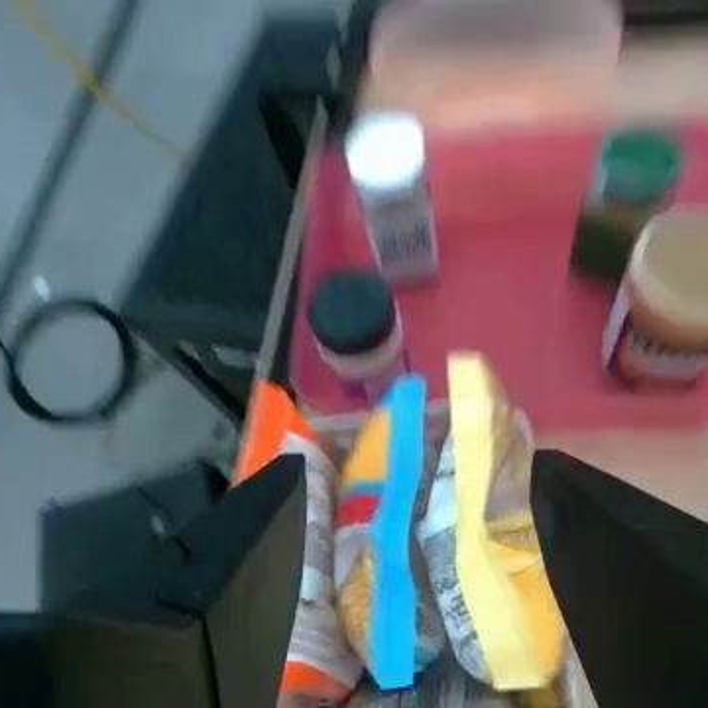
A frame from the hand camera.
[request] What lateral correction lines the TCP up with the tan-lidded jar at column 683, row 295? Roughly is fine.
[reply] Right: 135 millimeters
[request] Quick sanity check: is the yellow ramen packet at column 492, row 541 closer than 230 millimeters to the end effector tips? (yes/no)
[reply] Yes
[request] how far till the fingertips are even with the tan-lidded jar at column 683, row 295
Roughly is fine.
[reply] About 179 millimeters
